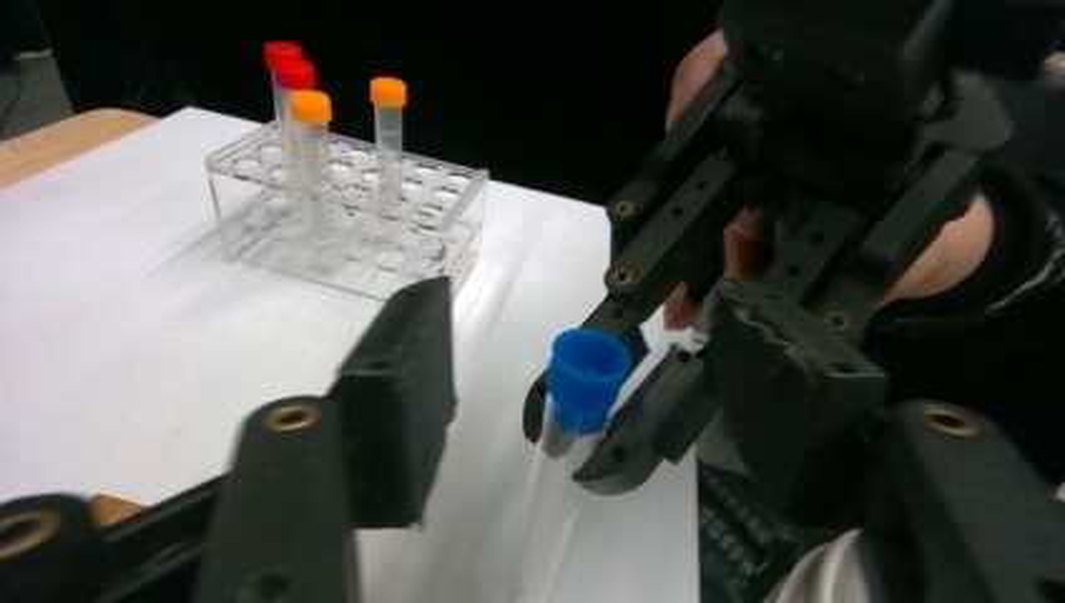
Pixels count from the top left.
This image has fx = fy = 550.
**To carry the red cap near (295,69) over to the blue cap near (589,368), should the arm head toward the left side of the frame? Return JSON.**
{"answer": "no"}

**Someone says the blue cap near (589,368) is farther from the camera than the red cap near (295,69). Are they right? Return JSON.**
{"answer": "no"}

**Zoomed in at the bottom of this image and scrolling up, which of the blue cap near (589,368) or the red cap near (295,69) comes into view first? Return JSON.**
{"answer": "the blue cap"}

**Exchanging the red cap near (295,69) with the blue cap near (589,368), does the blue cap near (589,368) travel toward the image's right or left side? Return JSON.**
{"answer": "left"}

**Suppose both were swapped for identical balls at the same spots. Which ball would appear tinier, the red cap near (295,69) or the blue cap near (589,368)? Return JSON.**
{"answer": "the red cap"}

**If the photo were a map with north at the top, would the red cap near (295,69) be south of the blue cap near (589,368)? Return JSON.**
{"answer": "no"}

